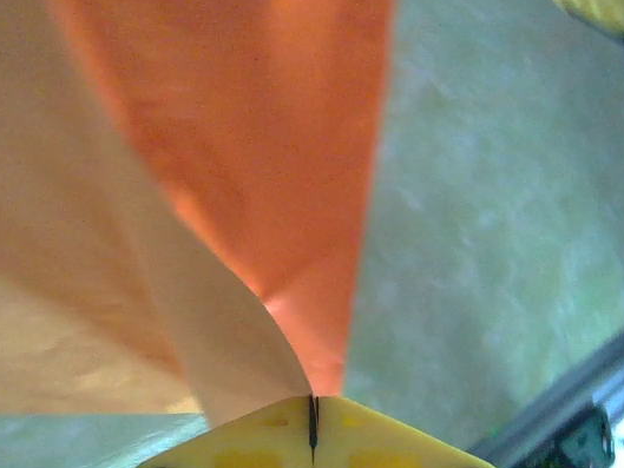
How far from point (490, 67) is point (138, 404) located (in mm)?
366

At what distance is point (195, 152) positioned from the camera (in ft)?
0.89

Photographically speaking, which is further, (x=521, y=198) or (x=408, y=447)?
(x=521, y=198)

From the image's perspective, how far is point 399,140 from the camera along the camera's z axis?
34.5 cm

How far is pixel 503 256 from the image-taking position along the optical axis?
1.313 ft

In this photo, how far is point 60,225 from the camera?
23.9cm

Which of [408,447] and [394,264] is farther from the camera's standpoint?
[394,264]

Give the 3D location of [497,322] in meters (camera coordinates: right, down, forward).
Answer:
(0.160, 0.076, 0.397)

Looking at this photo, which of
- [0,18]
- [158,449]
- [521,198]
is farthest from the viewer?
[521,198]

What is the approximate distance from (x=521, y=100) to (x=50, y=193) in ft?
1.23

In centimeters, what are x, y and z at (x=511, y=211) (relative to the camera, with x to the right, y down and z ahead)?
(17.4, -1.9, 40.5)

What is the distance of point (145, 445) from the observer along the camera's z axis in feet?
0.85

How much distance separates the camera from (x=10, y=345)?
0.23m

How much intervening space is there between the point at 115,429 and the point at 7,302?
8.9 cm

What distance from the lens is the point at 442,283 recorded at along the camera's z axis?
36.7 cm

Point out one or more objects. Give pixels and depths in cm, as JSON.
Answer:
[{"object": "paper", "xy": [275, 143], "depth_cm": 29.7}]

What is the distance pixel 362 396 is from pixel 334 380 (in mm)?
29

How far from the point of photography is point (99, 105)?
24.7 centimetres
